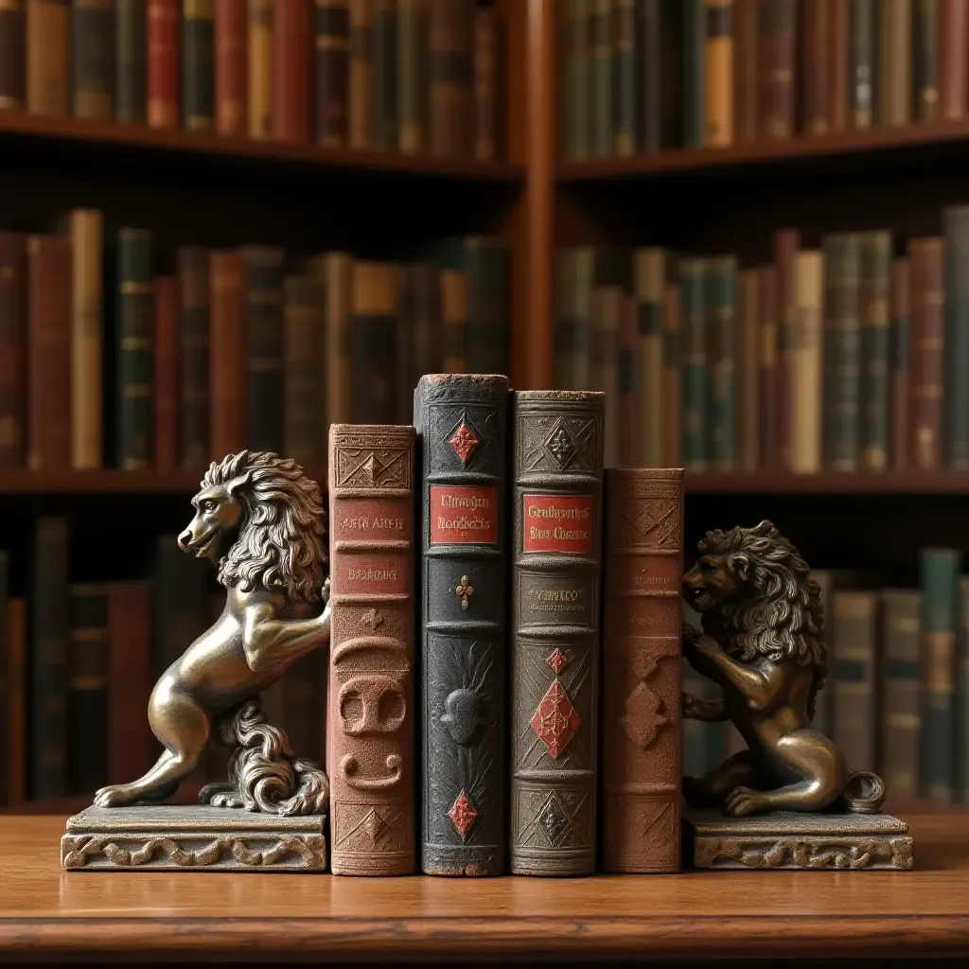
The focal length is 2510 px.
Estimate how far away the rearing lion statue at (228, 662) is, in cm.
126.4
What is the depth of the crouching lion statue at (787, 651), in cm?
127.5
